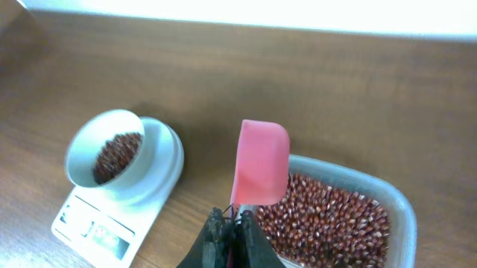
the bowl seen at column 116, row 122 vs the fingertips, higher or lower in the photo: Higher.
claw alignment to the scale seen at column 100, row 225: Left 19.8 centimetres; down 19.4 centimetres.
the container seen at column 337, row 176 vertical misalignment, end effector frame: Down 8.0 centimetres.
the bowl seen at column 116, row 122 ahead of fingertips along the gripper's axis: 27.2 centimetres.
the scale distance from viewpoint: 34.7 centimetres.
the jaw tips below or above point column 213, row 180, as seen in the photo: Below.
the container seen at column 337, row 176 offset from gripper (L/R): Right 10.9 centimetres.
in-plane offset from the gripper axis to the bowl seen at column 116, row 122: Left 18.6 centimetres; down 6.7 centimetres.
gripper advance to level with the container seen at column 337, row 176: 14.8 centimetres.
